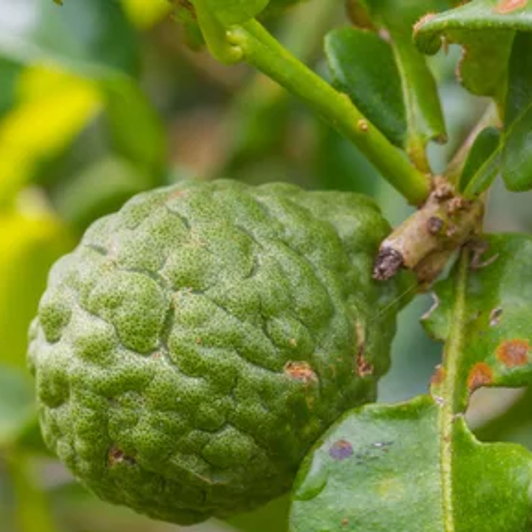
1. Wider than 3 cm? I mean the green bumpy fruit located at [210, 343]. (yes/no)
Yes.
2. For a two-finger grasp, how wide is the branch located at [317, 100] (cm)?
0.4 cm.
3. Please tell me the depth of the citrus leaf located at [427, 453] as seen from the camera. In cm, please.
27.3 cm.
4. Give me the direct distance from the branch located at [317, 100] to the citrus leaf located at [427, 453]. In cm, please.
5.2 cm.
